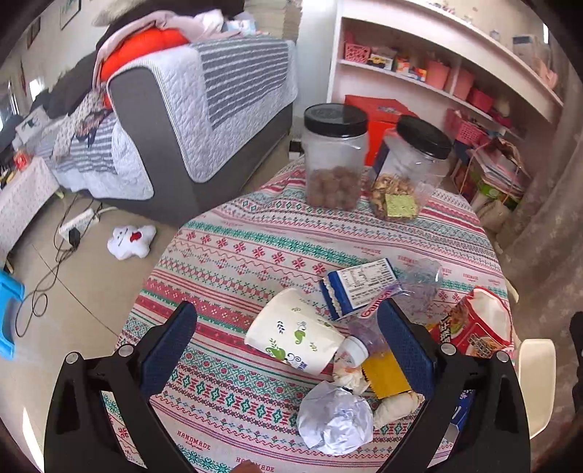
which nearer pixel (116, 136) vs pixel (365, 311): Pixel (365, 311).
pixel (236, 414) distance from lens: 0.184 m.
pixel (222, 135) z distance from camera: 0.495 m.
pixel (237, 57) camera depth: 0.404 m.
